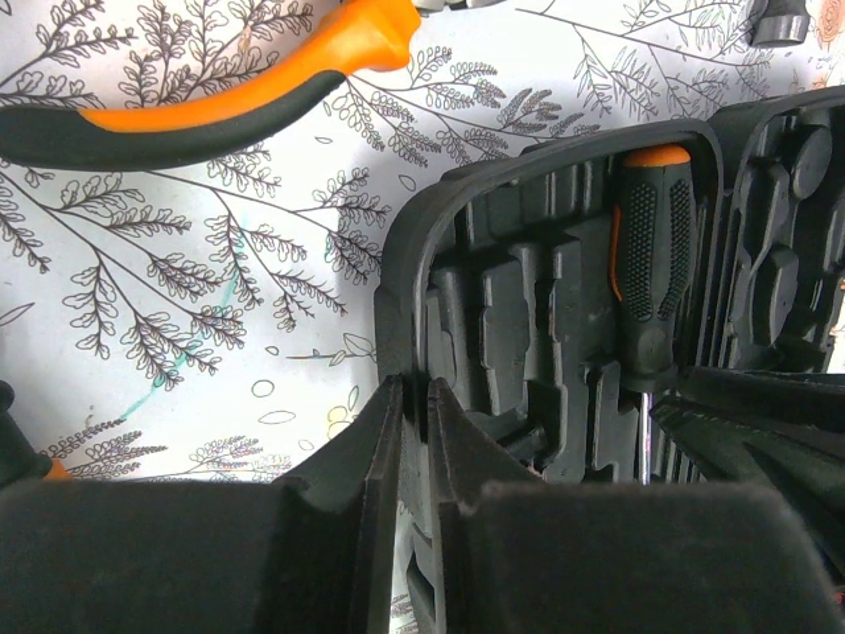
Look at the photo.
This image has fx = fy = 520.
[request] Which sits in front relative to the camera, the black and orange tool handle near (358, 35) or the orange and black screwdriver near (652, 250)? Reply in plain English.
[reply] The black and orange tool handle is closest.
